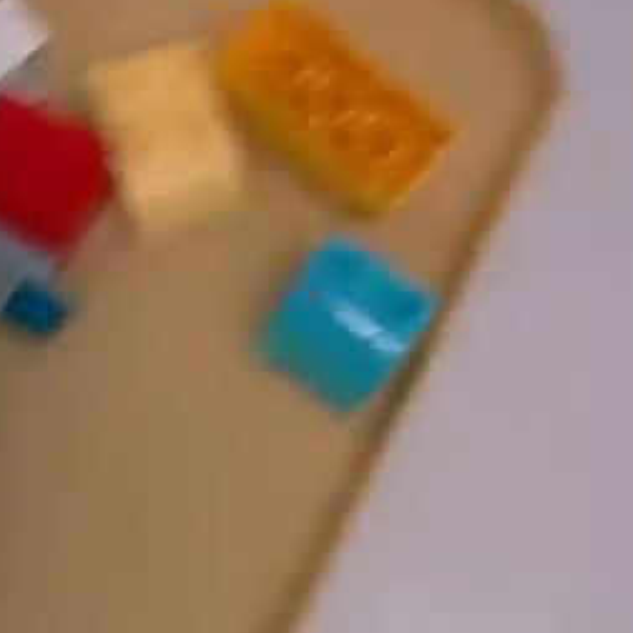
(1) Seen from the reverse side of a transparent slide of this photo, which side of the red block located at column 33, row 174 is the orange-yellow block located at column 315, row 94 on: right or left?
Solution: Left.
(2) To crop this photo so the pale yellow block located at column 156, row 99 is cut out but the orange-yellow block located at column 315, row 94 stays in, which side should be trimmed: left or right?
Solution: Left.
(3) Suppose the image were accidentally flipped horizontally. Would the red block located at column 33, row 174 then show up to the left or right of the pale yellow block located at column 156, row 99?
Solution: Right.
